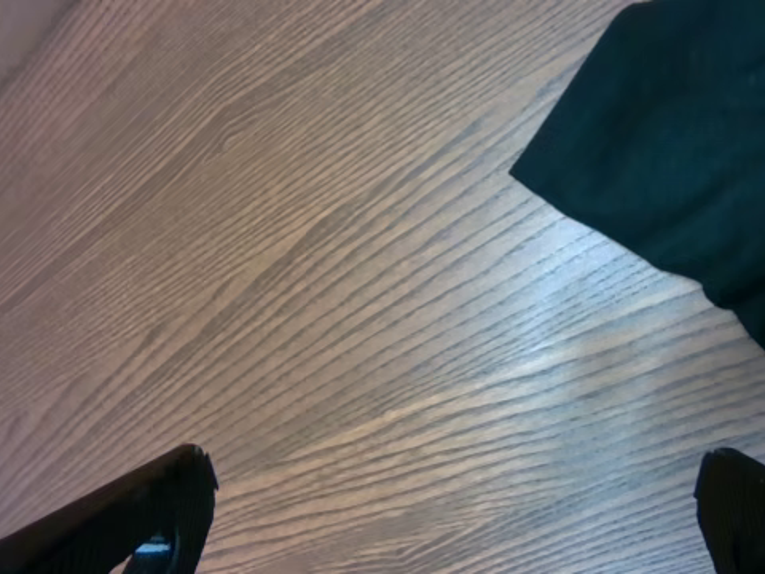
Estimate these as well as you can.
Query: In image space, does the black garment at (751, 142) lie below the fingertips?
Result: No.
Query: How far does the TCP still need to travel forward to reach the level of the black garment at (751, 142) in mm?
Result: 145 mm.
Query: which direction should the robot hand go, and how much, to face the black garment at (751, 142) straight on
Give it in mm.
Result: Go 121 mm right and 37 mm up.
